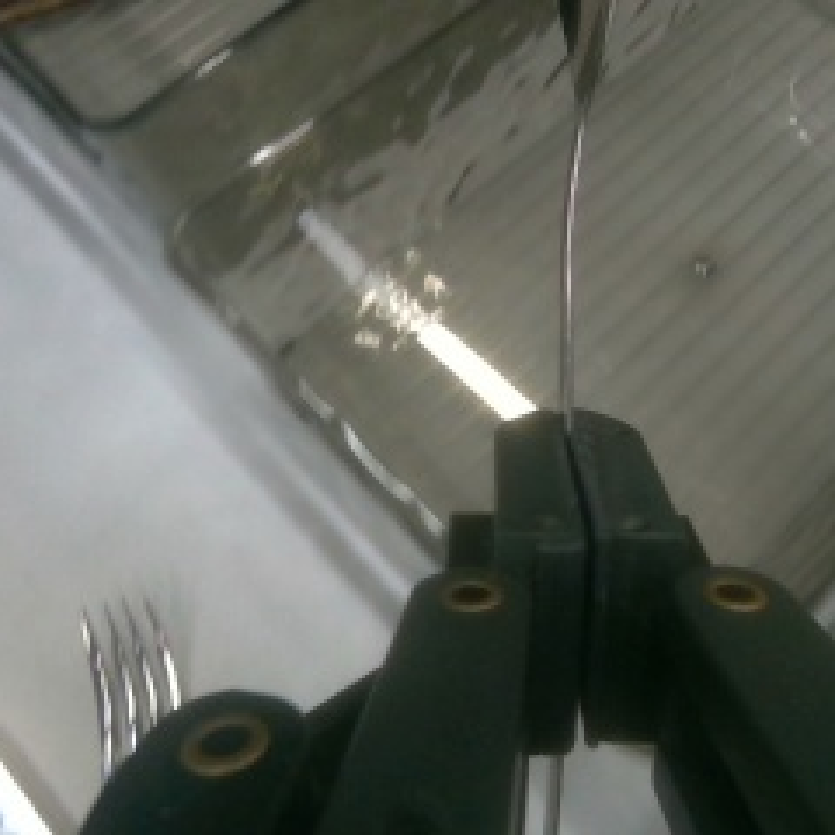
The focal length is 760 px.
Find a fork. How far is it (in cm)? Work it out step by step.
Position in the image: (133, 666)
Opposite edges: (94, 693), (180, 680)
Size in the image = √((180 − 94)² + (693 − 680)²) = 87 px
Real size ≈ 2.4 cm
Distance = focal length × real size ÷ size in the image = 760 × 2.4 ÷ 87 = 21.0 cm
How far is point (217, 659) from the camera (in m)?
0.214
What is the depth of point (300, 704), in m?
0.211
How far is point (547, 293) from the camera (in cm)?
24.9
